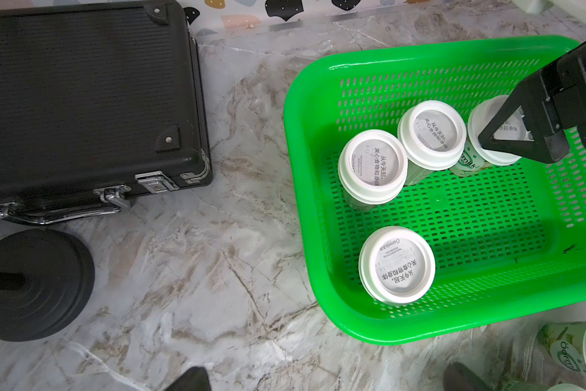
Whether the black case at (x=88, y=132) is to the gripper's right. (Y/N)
N
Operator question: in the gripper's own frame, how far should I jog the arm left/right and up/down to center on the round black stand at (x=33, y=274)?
left: 30.5 centimeters, down: 6.7 centimeters
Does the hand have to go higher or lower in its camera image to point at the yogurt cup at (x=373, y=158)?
up
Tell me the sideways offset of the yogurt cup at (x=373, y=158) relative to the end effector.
right: 4.8 centimeters
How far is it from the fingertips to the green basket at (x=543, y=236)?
37.7 centimeters
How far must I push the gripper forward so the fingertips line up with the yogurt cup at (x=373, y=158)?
19.2 centimeters
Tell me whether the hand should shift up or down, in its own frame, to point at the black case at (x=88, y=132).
up
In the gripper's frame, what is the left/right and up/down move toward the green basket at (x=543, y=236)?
right: 28.9 centimeters, down: 6.7 centimeters
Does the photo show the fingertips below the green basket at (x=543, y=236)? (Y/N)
Y
